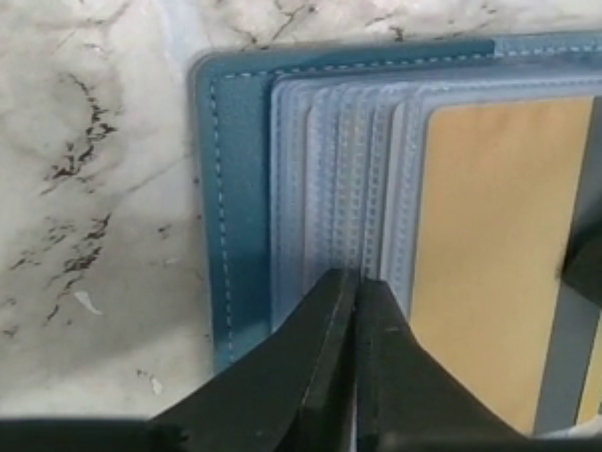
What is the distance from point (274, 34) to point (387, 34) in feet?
0.07

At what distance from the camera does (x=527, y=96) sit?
0.468ft

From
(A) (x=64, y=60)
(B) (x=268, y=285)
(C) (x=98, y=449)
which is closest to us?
(C) (x=98, y=449)

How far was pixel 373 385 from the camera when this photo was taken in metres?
0.09

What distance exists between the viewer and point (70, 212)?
142 mm

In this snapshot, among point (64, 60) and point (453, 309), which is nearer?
point (64, 60)

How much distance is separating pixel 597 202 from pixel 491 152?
1.19 inches

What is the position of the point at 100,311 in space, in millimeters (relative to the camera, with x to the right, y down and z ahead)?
(-38, 16, 154)

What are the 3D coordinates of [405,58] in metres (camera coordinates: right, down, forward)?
(0.020, -0.031, 0.145)

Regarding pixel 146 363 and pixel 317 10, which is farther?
pixel 146 363

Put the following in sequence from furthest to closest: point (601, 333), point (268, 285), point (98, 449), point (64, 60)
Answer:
point (601, 333) → point (268, 285) → point (64, 60) → point (98, 449)

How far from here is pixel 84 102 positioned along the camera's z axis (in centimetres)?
13.4

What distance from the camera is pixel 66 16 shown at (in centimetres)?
12.6

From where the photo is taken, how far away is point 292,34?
0.14 m

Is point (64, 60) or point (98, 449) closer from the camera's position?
point (98, 449)

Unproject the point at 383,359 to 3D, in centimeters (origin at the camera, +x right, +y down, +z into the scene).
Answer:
(1.1, 1.7, 9.9)

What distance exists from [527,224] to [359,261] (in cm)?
3.6

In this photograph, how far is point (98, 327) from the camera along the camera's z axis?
15.5cm

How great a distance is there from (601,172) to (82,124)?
10.0 centimetres

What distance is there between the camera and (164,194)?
14.6 cm

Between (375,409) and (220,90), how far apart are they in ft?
0.23

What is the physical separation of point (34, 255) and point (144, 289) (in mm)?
21

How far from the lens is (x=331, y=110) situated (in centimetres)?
13.7
